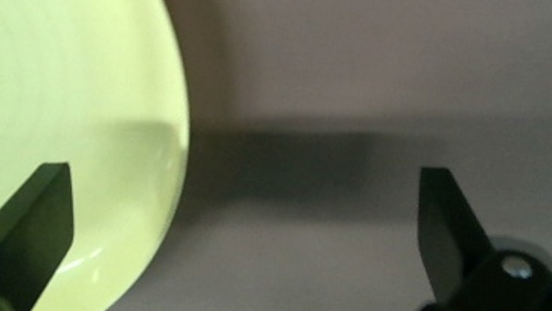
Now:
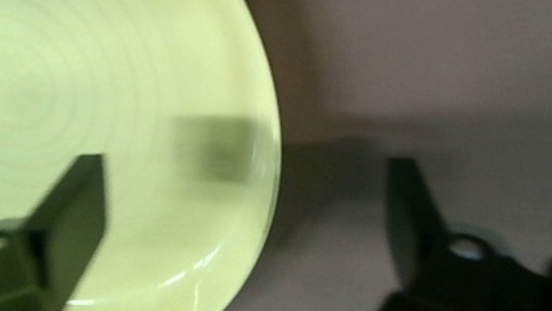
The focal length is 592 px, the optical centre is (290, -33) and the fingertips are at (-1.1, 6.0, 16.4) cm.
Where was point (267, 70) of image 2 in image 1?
[176, 51]
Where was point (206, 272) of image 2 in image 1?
[104, 260]
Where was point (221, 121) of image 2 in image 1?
[130, 104]
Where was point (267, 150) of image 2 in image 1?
[174, 133]
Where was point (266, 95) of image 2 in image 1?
[175, 78]
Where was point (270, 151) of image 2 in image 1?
[177, 135]
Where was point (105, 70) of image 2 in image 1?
[9, 47]
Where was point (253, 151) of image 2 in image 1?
[160, 134]
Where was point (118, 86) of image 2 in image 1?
[21, 64]
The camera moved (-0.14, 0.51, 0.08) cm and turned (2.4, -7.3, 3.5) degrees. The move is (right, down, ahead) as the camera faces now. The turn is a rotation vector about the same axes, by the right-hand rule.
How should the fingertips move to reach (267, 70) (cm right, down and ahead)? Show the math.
Same point in image 1: (176, 51)
Lens distortion: small
Corrected for the turn = (176, 51) rotated by (-2.4, 7.3, -3.5) degrees = (258, 79)
Parallax in x = 258 − 267 = -9 px, too small to triangulate
Depth by eye ≈ 14.9 cm
Right of the camera = (x − centre x) × depth ÷ focal length = (267 − 290) × 14.9 ÷ 592 = -0.6 cm
Down from the camera = (y − centre y) × depth ÷ focal length = (70 − (-33)) × 14.9 ÷ 592 = 2.6 cm
From the fingertips = (right, down, depth) − fingertips = (-0.6, 2.6, 14.9) − (-1.1, 6.0, 16.4) = (0.5, -3.4, -1.5) cm
Between the fingers? no
